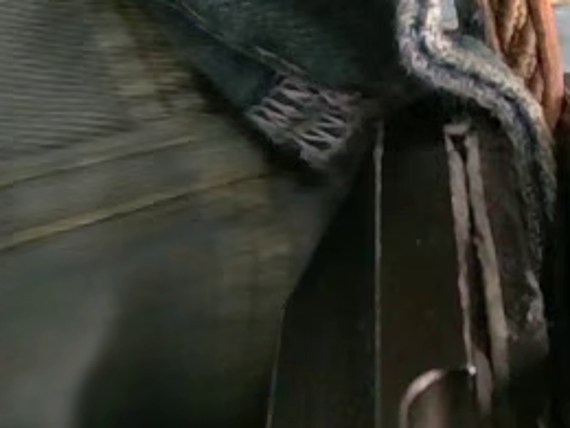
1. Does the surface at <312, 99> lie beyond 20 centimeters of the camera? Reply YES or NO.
NO
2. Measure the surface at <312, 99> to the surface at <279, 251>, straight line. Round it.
2 centimeters
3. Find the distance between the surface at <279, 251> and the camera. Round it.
11 centimeters
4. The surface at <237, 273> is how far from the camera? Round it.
11 centimeters
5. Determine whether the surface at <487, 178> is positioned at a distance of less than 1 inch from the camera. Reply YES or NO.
NO
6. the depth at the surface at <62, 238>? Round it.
11 centimeters
